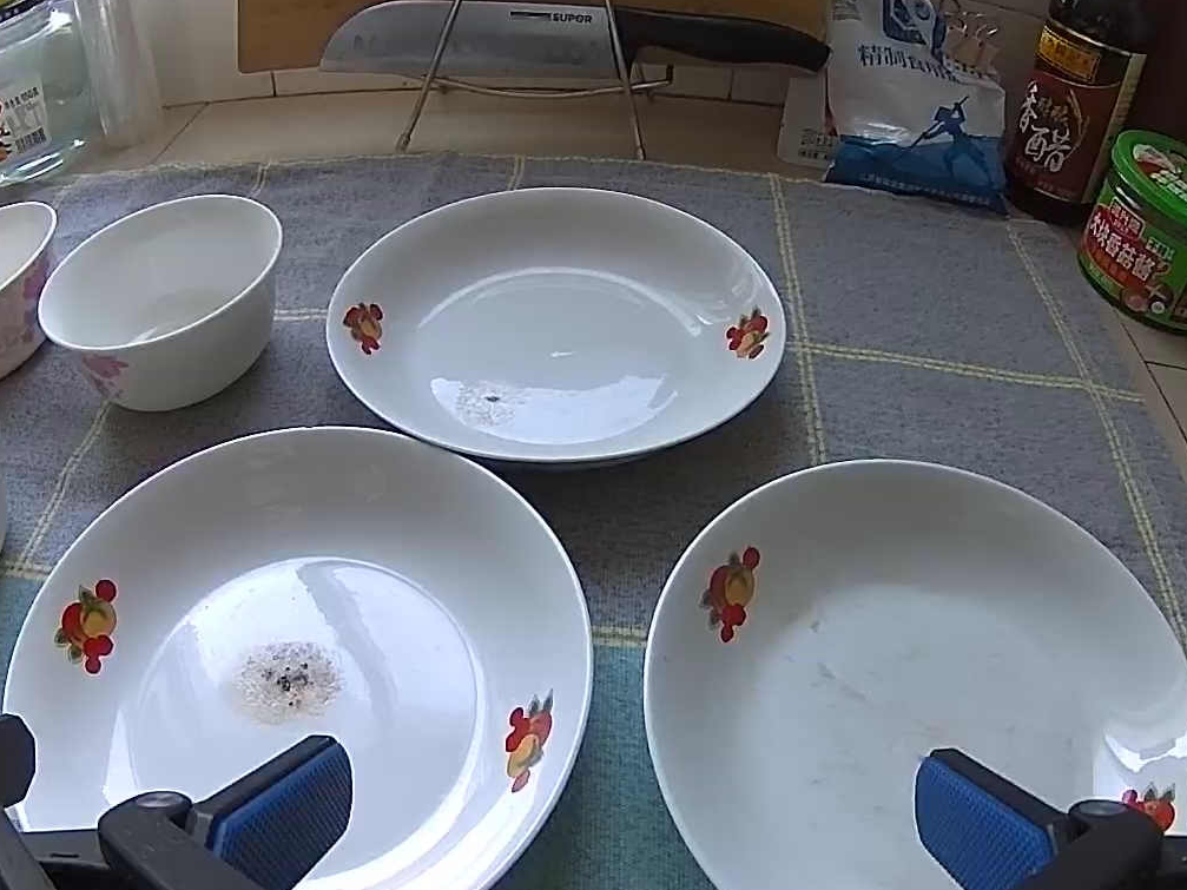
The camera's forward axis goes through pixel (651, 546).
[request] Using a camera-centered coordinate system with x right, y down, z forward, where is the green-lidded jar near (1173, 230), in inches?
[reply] 11.2, -6.6, 14.9
